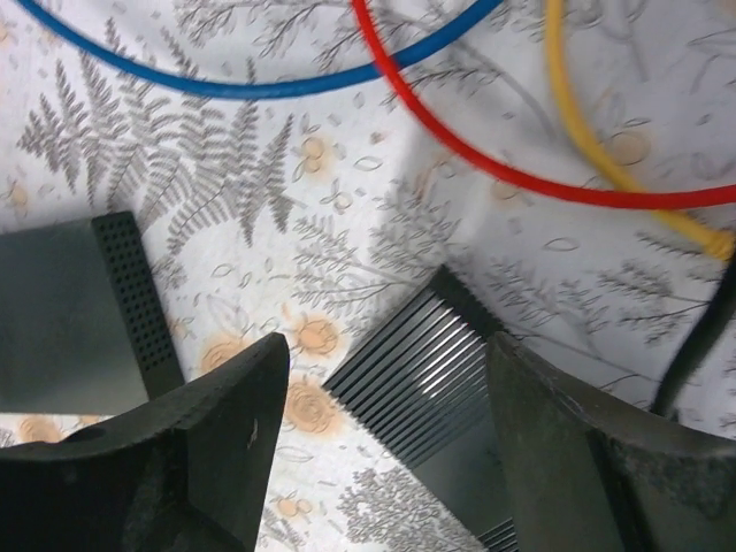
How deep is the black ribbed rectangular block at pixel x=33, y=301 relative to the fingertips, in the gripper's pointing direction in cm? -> 7 centimetres in the pointing direction.
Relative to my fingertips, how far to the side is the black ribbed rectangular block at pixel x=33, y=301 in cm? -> Estimate: 18 centimetres left.
